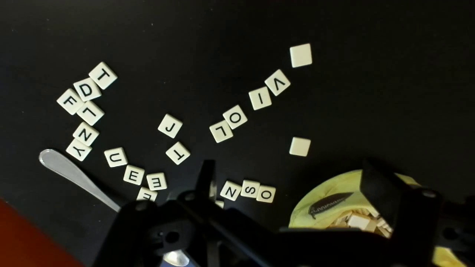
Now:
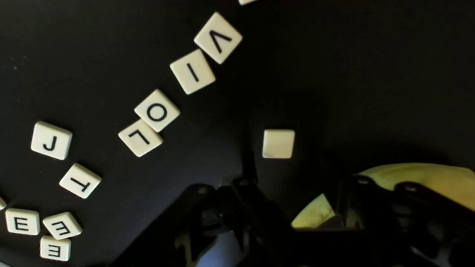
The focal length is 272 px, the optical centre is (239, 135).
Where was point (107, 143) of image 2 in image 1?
[198, 132]
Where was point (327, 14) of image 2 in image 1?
[337, 77]
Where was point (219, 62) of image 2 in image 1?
[276, 95]
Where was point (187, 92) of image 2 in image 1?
[254, 109]
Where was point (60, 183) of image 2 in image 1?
[166, 152]
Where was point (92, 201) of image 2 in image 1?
[180, 168]
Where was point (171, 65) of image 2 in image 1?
[249, 93]
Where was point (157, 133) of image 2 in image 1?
[231, 130]
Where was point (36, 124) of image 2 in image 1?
[166, 115]
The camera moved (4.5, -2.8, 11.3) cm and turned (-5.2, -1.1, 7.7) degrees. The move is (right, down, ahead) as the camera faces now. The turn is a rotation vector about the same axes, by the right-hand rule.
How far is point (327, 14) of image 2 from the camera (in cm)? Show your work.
Same point in image 1: (337, 77)
Lens distortion: small
Corrected for the turn = (337, 77) rotated by (5.2, 1.1, -7.7) degrees = (335, 37)
Disparity in y = 37 - 14 = 23 px
Pixels from centre = 37 - 135 = -98 px
Depth = (focal length * move down - pixels from centre * move ahead) / disparity = (272 * (-2.8) - (-98) * 11.3) / 23 = (-761.6 - (-1107.4)) / 23 = 345.8 / 23 = 15.0 cm
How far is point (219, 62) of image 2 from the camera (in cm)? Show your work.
Same point in image 1: (276, 95)
Lens distortion: small
Corrected for the turn = (276, 95) rotated by (5.2, 1.1, -7.7) degrees = (275, 64)
Disparity in x = 275 - 219 = 56 px
Pixels from centre = 275 - 239 = 36 px
Depth = (focal length * move right - pixels from centre * move ahead) / disparity = (272 * 4.5 - 36 * 11.3) / 56 = (1224 - 406.8) / 56 = 817.2 / 56 = 14.6 cm
